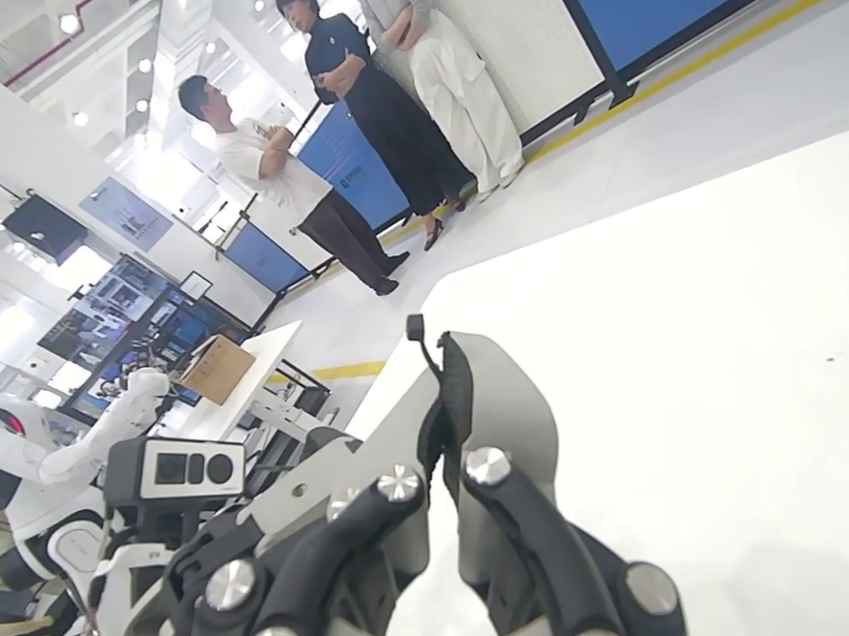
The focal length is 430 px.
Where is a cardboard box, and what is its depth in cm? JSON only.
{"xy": [219, 363], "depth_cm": 161.7}
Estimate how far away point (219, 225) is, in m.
4.315
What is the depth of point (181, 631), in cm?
16.4
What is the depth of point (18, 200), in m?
3.326
